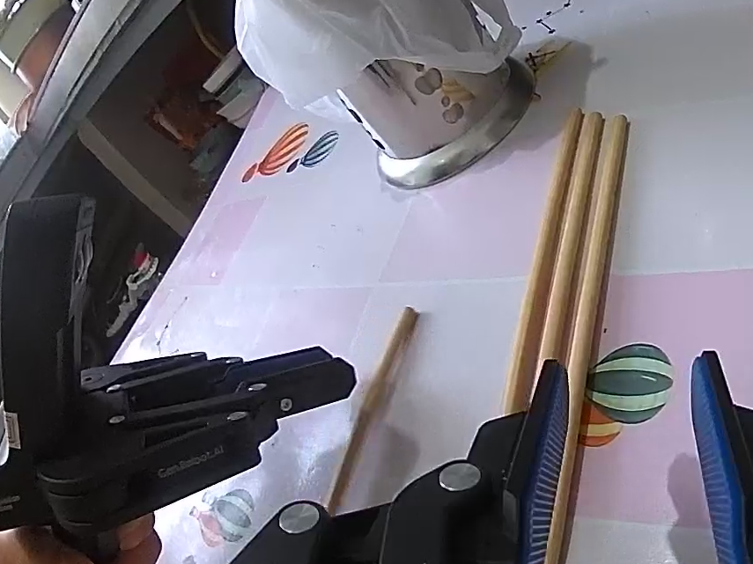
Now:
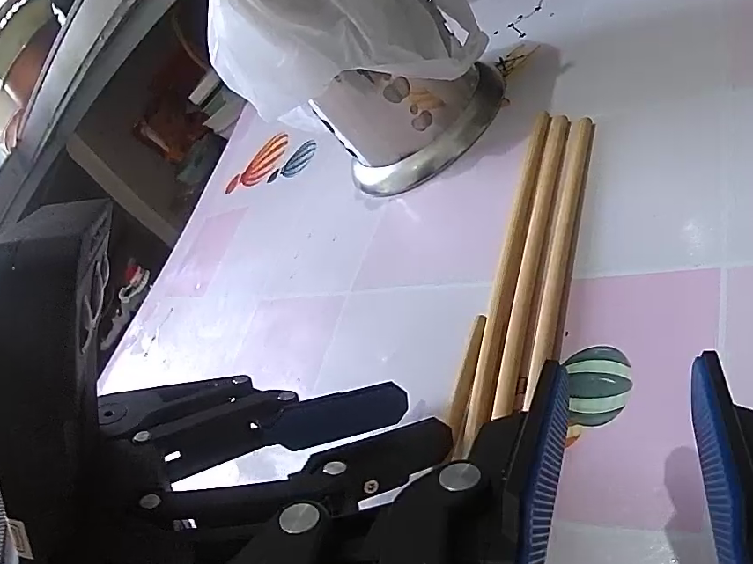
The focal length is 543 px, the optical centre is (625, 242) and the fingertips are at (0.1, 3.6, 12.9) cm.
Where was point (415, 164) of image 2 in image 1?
[443, 158]
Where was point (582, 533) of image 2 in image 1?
[611, 529]
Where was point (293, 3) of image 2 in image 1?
out of view
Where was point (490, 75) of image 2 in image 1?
[520, 70]
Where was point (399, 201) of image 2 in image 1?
[426, 194]
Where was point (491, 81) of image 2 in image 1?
[522, 76]
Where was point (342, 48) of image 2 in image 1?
[376, 37]
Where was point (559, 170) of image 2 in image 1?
[594, 167]
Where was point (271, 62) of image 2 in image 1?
[302, 48]
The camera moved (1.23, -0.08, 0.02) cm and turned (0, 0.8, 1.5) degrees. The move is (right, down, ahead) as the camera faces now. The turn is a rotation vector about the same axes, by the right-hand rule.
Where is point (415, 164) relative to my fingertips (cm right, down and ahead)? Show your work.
Match in image 1: (443, 158)
Lens distortion: too large to triangulate
Depth by eye: about 29.4 cm
Right of the camera: about -12.1 cm
Down from the camera: about -4.5 cm
Offset = (right, down, depth) - fingertips = (-12.1, -4.5, 29.4) - (0.1, 3.6, 12.9) = (-12.2, -8.1, 16.5) cm
Between the fingers? no
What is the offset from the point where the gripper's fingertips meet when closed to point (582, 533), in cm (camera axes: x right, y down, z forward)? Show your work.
Match in image 1: (611, 529)
Lens distortion: too large to triangulate
Depth by eye: about 15.5 cm
Right of the camera: about -1.4 cm
Down from the camera: about 9.3 cm
Offset = (right, down, depth) - fingertips = (-1.4, 9.3, 15.5) - (0.1, 3.6, 12.9) = (-1.5, 5.7, 2.6) cm
Between the fingers? no
